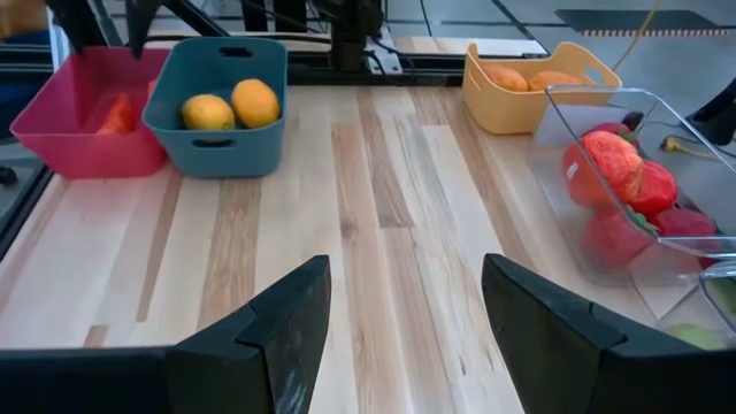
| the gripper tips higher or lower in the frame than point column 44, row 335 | higher |
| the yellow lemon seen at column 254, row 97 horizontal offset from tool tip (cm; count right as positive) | -15.8 |
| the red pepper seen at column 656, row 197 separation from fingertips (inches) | 16.7 |
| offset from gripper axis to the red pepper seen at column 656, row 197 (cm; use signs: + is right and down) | (30.2, 7.4) |
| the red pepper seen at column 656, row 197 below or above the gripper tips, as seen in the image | above |
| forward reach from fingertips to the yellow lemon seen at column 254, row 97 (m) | 0.388 |
